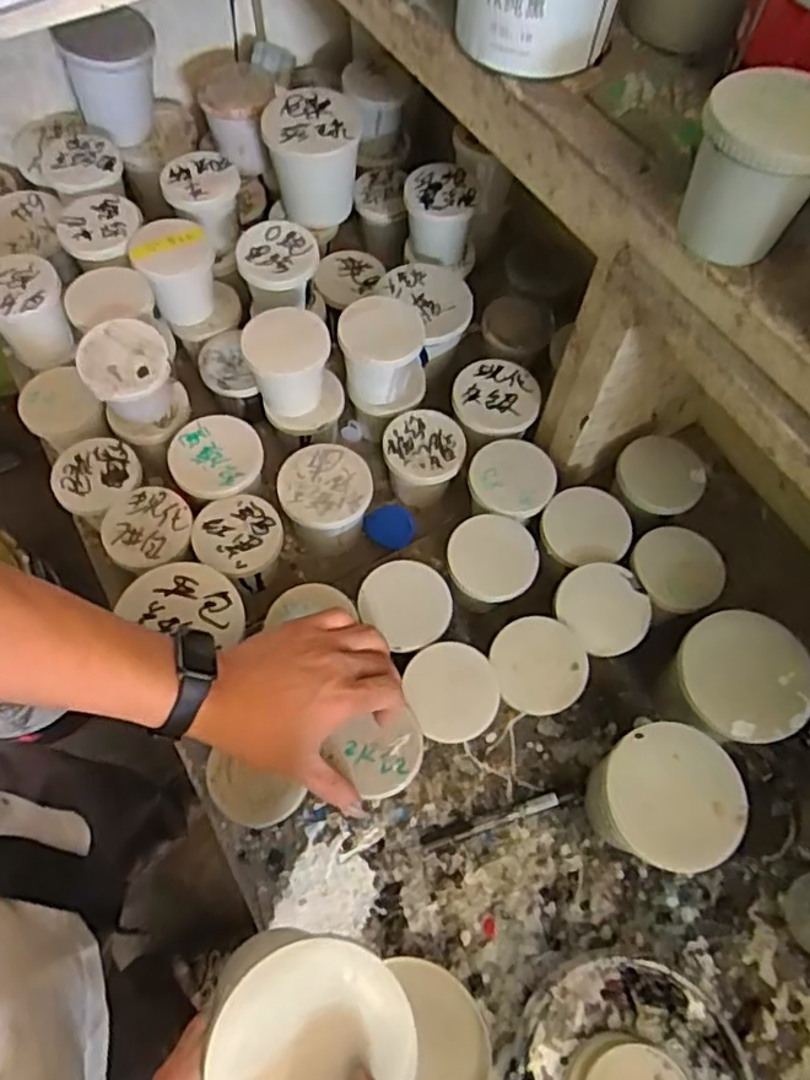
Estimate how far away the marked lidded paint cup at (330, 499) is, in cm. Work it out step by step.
Opposite edges: (324, 443), (325, 556)
Real size ≈ 10.1 cm
Size in the image = √((325 − 324)² + (556 − 443)²) = 113 px
Focal length ≈ 720 px
Depth = focal length × real size ÷ size in the image = 720 × 10.1 ÷ 113 = 64.4 cm
